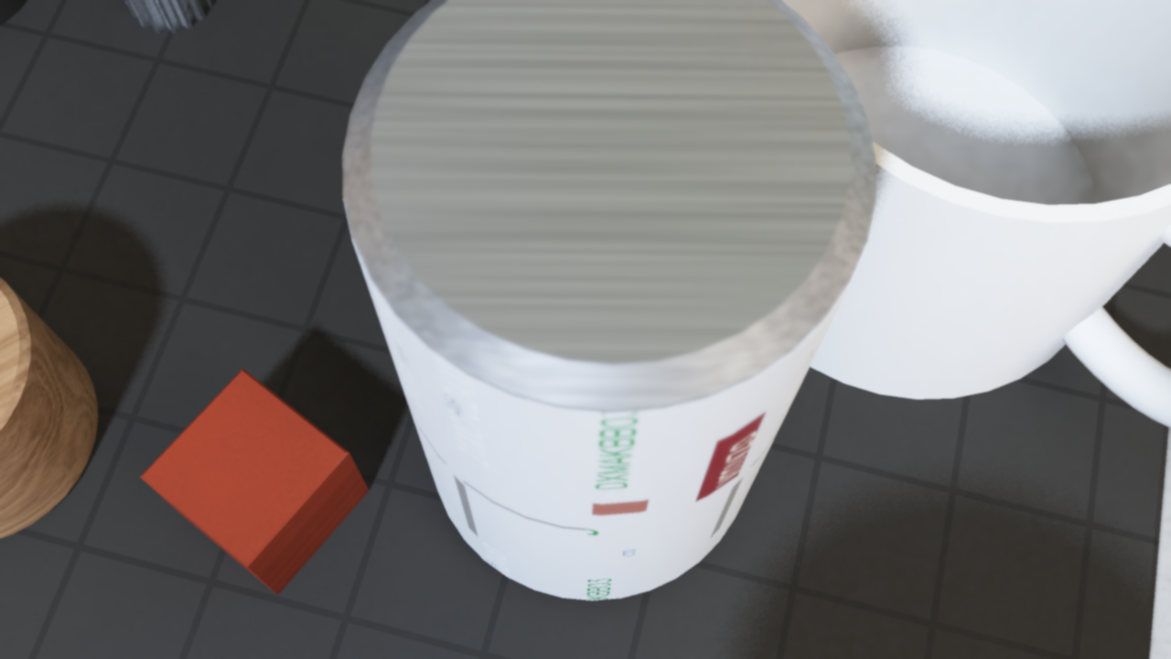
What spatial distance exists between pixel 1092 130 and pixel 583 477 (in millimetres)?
172

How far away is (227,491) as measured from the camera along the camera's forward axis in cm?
23.4

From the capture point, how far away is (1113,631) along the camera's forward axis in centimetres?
25.3

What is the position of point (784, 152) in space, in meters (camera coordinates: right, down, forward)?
(0.024, -0.021, 0.154)

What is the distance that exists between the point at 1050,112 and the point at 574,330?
0.192 m

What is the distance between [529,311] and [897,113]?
6.90 inches

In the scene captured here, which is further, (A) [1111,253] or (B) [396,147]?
(A) [1111,253]

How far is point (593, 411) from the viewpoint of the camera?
14.6 centimetres

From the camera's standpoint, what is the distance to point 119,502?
0.261 meters

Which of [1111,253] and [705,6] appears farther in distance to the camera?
[1111,253]

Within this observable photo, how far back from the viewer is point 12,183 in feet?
0.947

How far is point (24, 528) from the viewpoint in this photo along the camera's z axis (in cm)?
25.8

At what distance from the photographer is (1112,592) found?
25.6cm

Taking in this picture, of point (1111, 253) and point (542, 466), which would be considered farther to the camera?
point (1111, 253)

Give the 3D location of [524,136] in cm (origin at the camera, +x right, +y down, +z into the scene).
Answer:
(-0.7, -2.3, 15.4)

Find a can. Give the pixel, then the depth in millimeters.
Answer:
[605, 264], 148 millimeters

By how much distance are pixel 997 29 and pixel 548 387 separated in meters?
0.188

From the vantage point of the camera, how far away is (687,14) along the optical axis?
161mm
